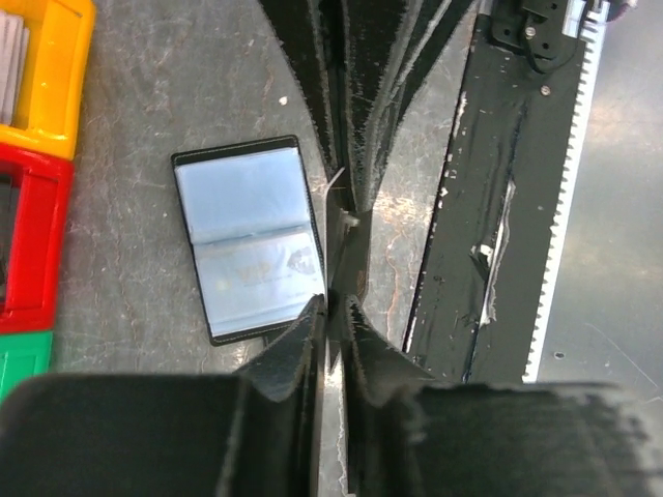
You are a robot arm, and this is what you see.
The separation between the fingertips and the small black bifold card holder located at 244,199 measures 20.1 centimeters.
